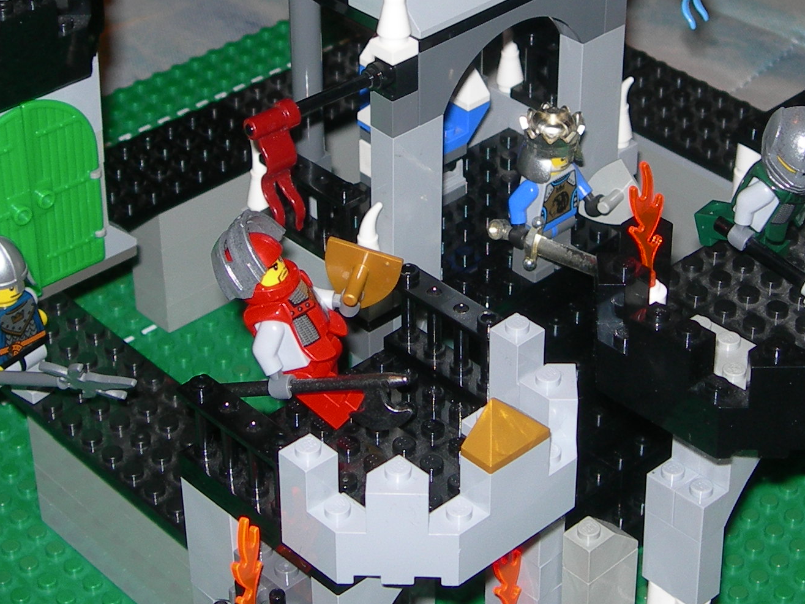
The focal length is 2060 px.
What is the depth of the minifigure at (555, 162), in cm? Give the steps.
Endpoints: (563, 107), (544, 234)
Real size: about 3.2 cm
Size in pixels = sqrt((563 - 544)^2 + (234 - 107)^2) = 128 px
Depth = focal length * real size / size in pixels = 2060 * 3.2 / 128 = 51.5 cm
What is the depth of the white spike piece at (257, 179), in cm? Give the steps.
Endpoints: (257, 148), (257, 212)
Real size: about 1.7 cm
Size in pixels = 212 - 148 = 64 px
Depth = focal length * real size / size in pixels = 2060 * 1.7 / 64 = 54.7 cm
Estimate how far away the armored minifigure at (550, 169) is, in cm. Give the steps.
Endpoints: (564, 106), (545, 234)
Real size: about 3.2 cm
Size in pixels = sqrt((564 - 545)^2 + (234 - 106)^2) = 129 px
Depth = focal length * real size / size in pixels = 2060 * 3.2 / 129 = 51.1 cm
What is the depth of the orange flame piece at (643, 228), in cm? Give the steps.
Endpoints: (649, 166), (649, 284)
Real size: about 2.5 cm
Size in pixels = 284 - 166 = 118 px
Depth = focal length * real size / size in pixels = 2060 * 2.5 / 118 = 43.6 cm
